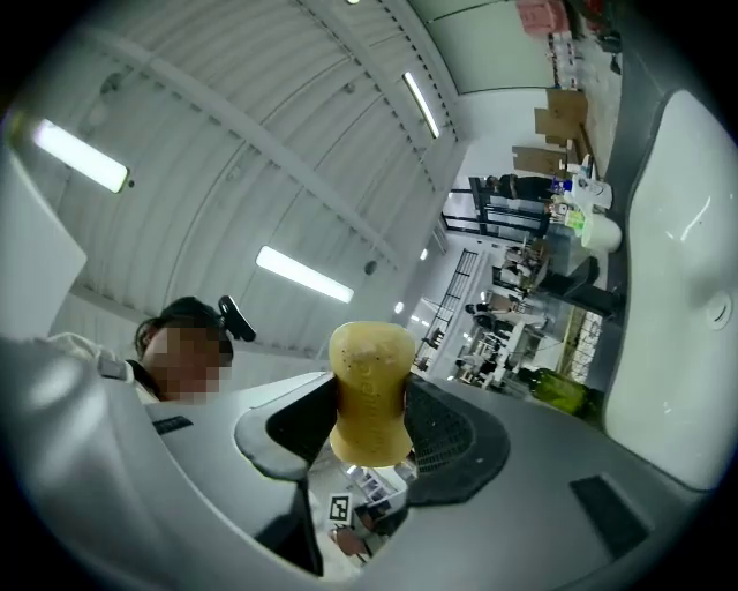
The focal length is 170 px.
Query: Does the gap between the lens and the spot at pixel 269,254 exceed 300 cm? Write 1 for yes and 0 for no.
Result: 0
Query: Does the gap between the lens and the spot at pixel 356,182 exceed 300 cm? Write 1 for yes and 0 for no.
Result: 0
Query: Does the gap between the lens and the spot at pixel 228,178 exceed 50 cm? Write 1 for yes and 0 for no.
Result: 1
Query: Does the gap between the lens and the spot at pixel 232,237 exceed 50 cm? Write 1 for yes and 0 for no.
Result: 1
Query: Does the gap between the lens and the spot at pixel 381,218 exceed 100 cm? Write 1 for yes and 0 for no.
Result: 1
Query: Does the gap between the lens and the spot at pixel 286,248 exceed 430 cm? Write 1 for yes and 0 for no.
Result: 0
